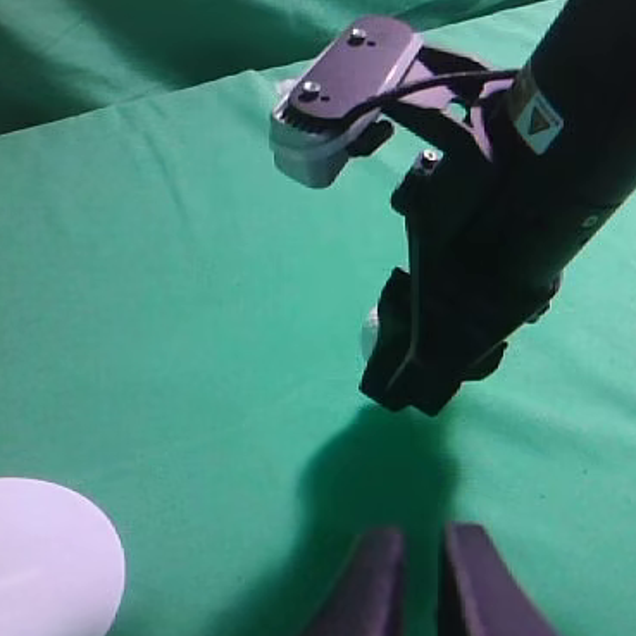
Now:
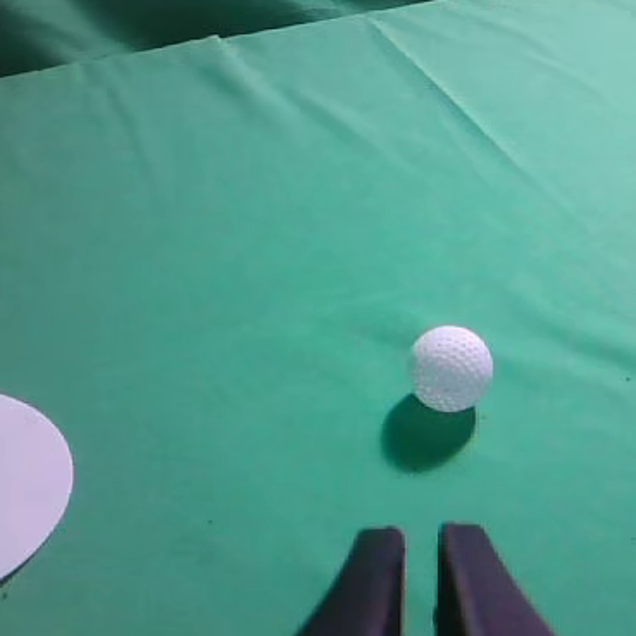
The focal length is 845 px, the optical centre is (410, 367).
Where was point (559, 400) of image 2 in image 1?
[621, 474]
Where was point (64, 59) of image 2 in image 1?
[100, 103]
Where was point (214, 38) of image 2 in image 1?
[249, 73]
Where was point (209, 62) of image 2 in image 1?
[245, 99]
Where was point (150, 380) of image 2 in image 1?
[198, 459]
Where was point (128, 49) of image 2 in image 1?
[163, 88]
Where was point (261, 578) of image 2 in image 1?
out of view
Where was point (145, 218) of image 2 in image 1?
[187, 277]
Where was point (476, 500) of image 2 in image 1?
[538, 592]
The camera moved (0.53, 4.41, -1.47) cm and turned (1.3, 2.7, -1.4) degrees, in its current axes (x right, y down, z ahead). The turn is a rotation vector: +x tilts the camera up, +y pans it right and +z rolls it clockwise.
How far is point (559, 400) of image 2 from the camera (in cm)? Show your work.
Match in image 1: (621, 474)
Lens distortion: small
With the camera's turn undone = (621, 474) rotated by (-1.3, -2.7, 1.4) degrees = (577, 497)
Parallax in y = 497 - 400 = 97 px
Pixels from centre = 497 - 367 = 130 px
Depth = (focal length * move down - pixels from centre * move ahead) / parallax = (845 * 4.41 - 130 * (-1.47)) / 97 = (3726.45 - (-191.1)) / 97 = 3917.55 / 97 = 40.4 cm
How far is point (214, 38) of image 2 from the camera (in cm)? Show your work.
Match in image 1: (249, 73)
Lens distortion: small
With the camera's turn undone = (249, 73) rotated by (-1.3, -2.7, 1.4) degrees = (216, 87)
Parallax in y = 87 - 38 = 49 px
Pixels from centre = 87 - 367 = -280 px
Depth = (focal length * move down - pixels from centre * move ahead) / parallax = (845 * 4.41 - (-280) * (-1.47)) / 49 = (3726.45 - 411.6) / 49 = 3314.85 / 49 = 67.6 cm
